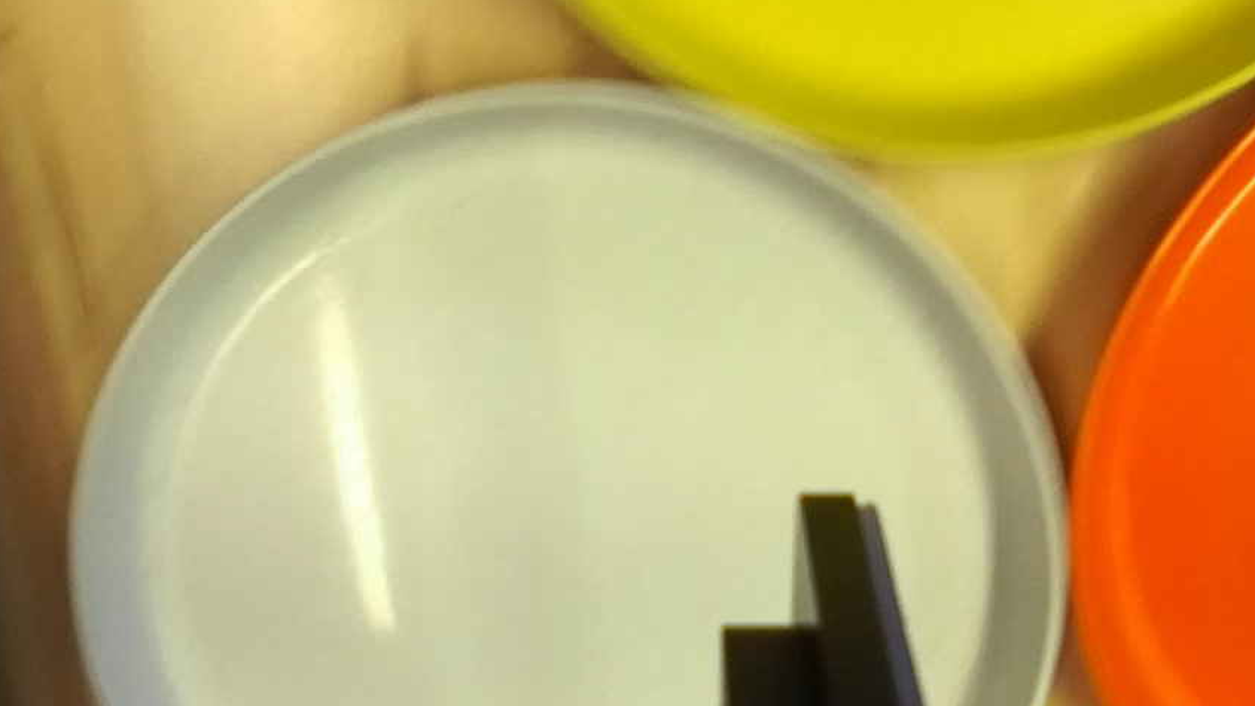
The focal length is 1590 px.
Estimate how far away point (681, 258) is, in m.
0.391
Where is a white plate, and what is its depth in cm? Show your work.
Location: (559, 325)
Edge pixels: (91, 674), (1026, 372)
Size in the image = sqrt((1026 - 91)**2 + (674 - 372)**2) = 983 px
Actual size ~ 24.9 cm
Distance from the camera = focal length * actual size / size in the image = 1590 * 24.9 / 983 = 40.3 cm
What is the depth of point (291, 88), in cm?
38.3
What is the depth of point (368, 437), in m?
0.411
